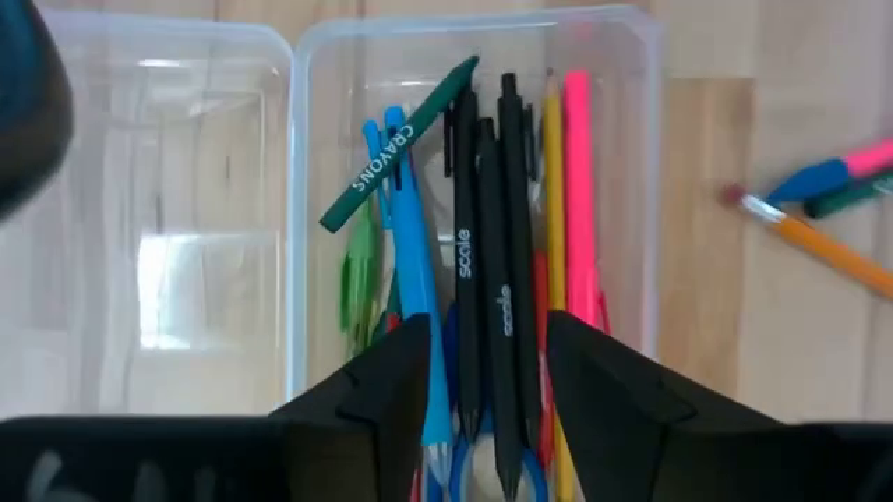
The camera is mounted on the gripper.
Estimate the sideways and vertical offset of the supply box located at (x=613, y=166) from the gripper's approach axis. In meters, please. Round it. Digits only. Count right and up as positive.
0.05, 0.03
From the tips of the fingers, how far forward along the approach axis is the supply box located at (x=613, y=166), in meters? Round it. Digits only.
0.09
